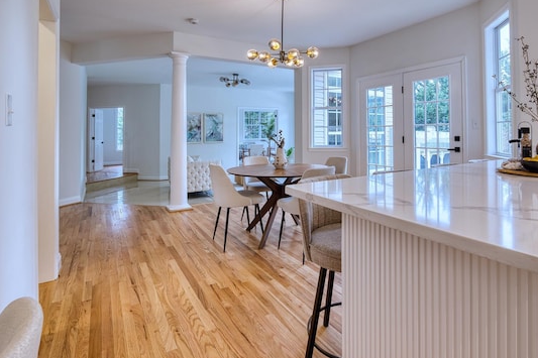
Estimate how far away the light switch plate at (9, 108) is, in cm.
133.8
